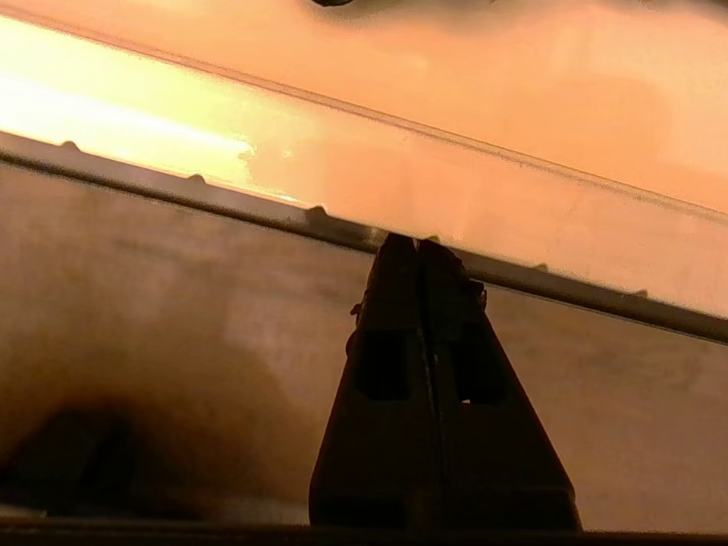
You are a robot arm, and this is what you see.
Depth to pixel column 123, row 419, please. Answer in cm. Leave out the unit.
50.8
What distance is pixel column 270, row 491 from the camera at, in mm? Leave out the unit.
526
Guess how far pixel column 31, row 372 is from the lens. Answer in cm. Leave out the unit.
49.3
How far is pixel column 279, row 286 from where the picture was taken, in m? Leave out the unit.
0.501
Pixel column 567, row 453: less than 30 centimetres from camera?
no
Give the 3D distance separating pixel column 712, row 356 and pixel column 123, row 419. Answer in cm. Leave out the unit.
65.3
